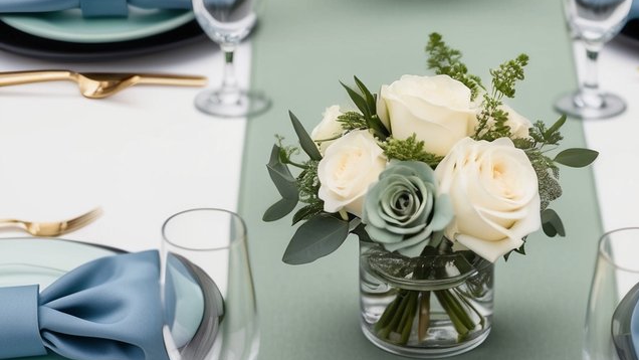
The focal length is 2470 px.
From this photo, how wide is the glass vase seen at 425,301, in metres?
The glass vase seen at 425,301 is approximately 0.11 m in width.
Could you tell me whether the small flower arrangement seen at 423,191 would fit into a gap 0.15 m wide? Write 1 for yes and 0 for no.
0
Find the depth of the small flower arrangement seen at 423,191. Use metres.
The scene depth at the small flower arrangement seen at 423,191 is 1.84 m.
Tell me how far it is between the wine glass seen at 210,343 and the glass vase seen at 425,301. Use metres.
The wine glass seen at 210,343 and the glass vase seen at 425,301 sit about 0.25 m from each other.
